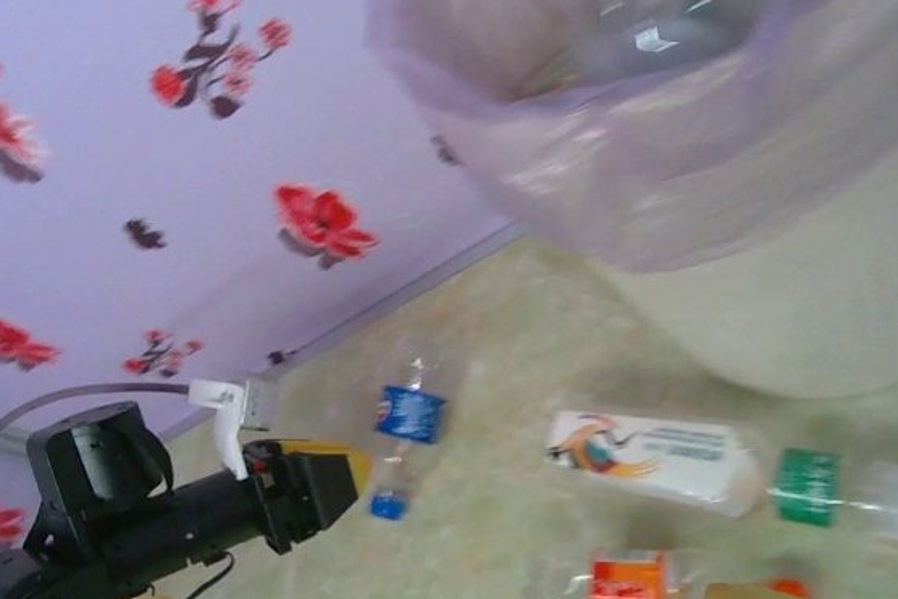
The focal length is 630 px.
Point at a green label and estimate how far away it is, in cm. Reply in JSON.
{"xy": [805, 491], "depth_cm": 33.4}
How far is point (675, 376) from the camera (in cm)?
45.5
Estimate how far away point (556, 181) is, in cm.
21.1
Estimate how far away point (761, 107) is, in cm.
17.0
